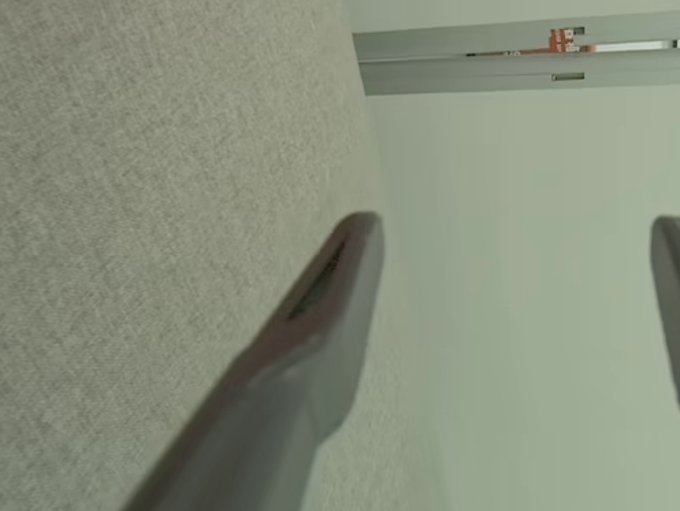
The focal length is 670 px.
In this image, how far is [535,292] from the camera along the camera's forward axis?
2.750 ft

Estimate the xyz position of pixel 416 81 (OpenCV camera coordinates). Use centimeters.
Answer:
(8.4, -19.3, 73.1)

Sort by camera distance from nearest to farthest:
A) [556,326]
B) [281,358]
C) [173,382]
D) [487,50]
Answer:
[281,358], [173,382], [487,50], [556,326]

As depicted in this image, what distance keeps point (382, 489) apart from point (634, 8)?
1.664ft

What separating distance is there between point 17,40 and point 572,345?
811 mm

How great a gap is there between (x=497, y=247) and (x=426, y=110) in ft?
0.643

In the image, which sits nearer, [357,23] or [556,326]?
[357,23]

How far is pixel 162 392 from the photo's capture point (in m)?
0.227

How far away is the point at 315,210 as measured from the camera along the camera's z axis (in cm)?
33.1

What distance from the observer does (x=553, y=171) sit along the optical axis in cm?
73.9

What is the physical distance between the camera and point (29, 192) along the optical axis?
182 mm

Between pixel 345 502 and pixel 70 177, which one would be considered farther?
pixel 345 502

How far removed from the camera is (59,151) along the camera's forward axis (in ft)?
0.622

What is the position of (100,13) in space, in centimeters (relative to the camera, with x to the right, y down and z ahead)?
(-6.5, -6.8, 20.0)

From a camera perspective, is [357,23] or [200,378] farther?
[357,23]

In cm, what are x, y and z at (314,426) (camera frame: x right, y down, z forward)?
(-0.3, 2.0, 8.2)

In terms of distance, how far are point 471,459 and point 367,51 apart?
64.5cm

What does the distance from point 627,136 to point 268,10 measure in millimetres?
526

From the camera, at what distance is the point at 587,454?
971 mm

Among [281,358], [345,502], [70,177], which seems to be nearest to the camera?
[281,358]

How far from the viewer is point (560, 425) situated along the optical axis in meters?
0.954

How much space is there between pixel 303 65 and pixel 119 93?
5.09 inches

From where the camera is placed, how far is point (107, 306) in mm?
206
